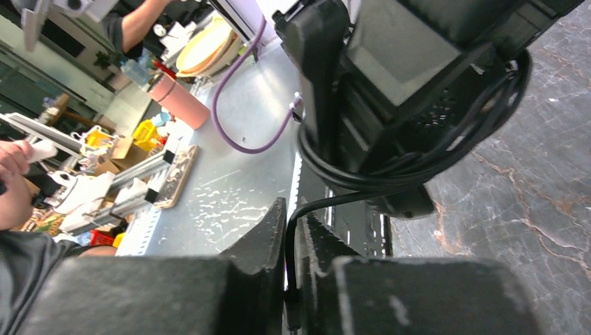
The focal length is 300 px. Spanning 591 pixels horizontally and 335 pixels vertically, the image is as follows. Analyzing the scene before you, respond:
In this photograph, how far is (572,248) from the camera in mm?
212

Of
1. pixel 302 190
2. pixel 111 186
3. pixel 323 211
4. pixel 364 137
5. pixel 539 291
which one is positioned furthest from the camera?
pixel 111 186

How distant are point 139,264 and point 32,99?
5.90 meters

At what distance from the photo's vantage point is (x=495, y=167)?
0.893 feet

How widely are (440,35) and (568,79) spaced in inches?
12.20

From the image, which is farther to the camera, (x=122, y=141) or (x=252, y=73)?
(x=122, y=141)

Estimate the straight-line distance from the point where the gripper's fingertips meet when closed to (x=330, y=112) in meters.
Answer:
0.06

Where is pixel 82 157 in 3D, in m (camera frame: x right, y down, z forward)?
(-1.925, -0.101, 2.719)

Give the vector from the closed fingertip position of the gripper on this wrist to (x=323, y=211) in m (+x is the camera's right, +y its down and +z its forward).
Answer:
(0.036, 0.035, 0.210)

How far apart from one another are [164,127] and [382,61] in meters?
2.97

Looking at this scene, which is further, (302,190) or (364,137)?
(302,190)

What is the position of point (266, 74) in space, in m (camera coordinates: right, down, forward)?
(-0.060, -0.207, 0.663)

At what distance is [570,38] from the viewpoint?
0.29m

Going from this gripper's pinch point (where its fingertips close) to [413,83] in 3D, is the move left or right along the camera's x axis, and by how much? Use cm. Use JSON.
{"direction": "right", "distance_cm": 3.0}

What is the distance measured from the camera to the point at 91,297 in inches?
1.21

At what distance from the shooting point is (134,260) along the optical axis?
1.32 inches

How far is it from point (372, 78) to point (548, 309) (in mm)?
230

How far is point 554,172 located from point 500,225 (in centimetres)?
6.1

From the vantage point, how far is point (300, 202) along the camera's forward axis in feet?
1.28

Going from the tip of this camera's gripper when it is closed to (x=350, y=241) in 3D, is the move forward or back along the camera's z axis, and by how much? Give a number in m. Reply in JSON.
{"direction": "forward", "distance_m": 0.170}

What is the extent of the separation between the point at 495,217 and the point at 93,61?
20.421 ft

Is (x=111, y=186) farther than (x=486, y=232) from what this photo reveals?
Yes

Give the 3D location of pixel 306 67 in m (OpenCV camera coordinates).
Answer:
(0.003, -0.027, 0.082)

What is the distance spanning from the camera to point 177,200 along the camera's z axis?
595 mm

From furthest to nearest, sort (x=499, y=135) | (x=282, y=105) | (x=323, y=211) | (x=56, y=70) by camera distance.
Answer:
(x=56, y=70), (x=282, y=105), (x=323, y=211), (x=499, y=135)

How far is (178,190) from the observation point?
0.60 metres

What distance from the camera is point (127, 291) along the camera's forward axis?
3.1 cm
